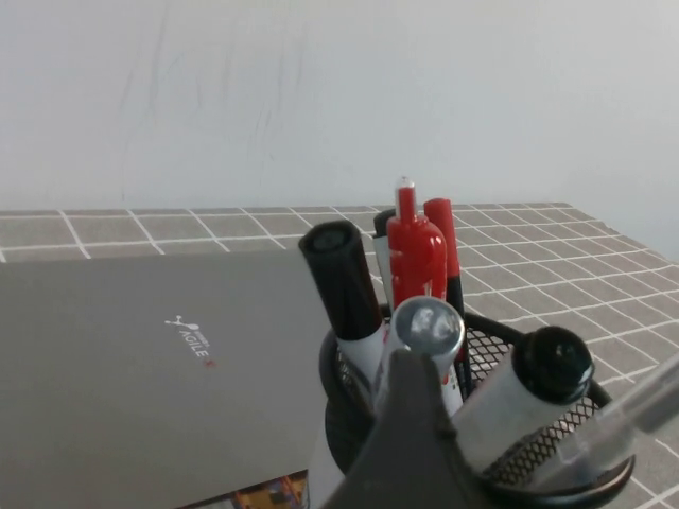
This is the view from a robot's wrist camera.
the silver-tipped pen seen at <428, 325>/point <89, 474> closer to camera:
The silver-tipped pen seen at <428, 325>.
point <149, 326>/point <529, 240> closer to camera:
Point <149, 326>.
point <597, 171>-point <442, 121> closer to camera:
Point <442, 121>.
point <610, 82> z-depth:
29.3 inches.
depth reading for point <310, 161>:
22.7 inches.
